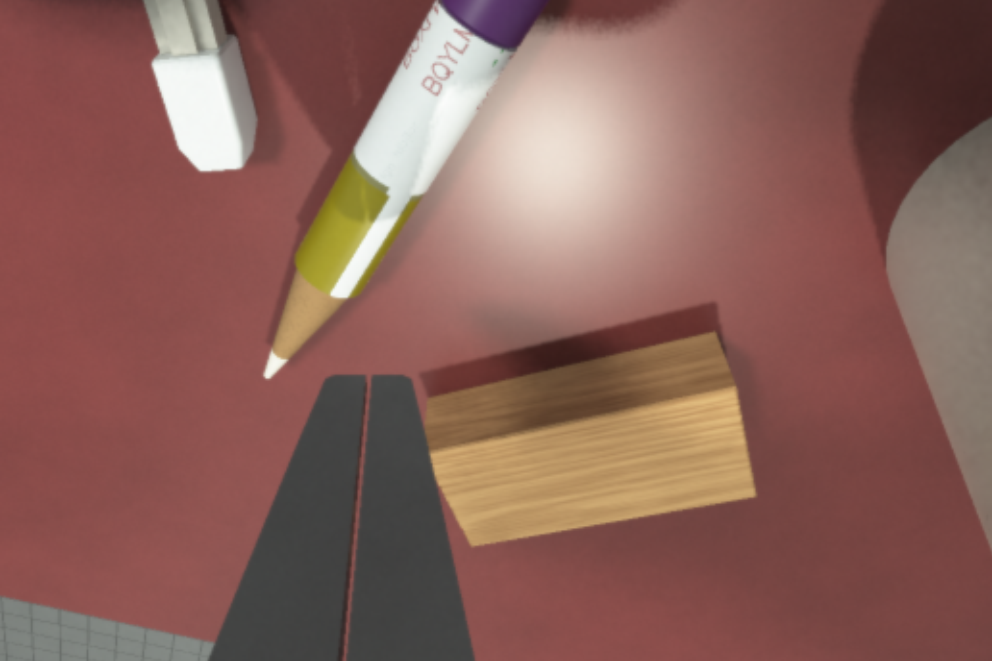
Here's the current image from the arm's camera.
Operator: Please identify which of the marker and the plug is closest to the gripper fingertips.
Robot: The marker.
Operator: Advance the TCP 5 centimetres along its approach direction: would it remain short of the block?
Robot: No.
Operator: From the wrist camera, does the block show up left or right of the gripper?
Robot: Right.
Operator: Where does the spot at pixel (391,127) sit laterally compared with the fingertips?
Robot: Right 0.4 centimetres.
Operator: Along the gripper's forward direction, how far do the fingertips have left to the spot at pixel (191,110)?
Robot: Approximately 4.1 centimetres.
